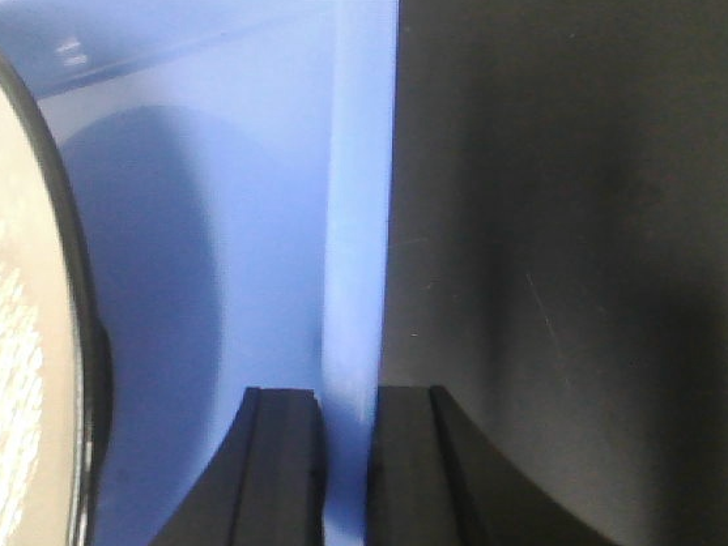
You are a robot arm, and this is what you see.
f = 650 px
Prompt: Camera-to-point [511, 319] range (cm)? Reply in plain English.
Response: The distance between the lens and point [511, 319] is 36.8 centimeters.

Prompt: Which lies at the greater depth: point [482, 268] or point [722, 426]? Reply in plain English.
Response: Of point [482, 268] and point [722, 426], the one farther from the camera is point [482, 268].

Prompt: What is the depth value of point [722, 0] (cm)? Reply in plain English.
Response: The distance between the lens and point [722, 0] is 34.1 centimeters.

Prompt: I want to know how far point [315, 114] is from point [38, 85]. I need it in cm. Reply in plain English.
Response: Taking depth into account, point [315, 114] and point [38, 85] are 11.0 centimeters apart.

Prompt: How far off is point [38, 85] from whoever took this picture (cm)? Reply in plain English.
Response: Point [38, 85] appears at a camera distance of 22.1 centimeters.

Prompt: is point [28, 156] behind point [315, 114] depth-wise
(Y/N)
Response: N

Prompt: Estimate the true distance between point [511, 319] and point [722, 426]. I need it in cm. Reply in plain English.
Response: From point [511, 319] to point [722, 426] it is 11.1 centimeters.

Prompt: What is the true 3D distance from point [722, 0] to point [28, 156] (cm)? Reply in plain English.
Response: Taking depth into account, point [722, 0] and point [28, 156] are 34.7 centimeters apart.

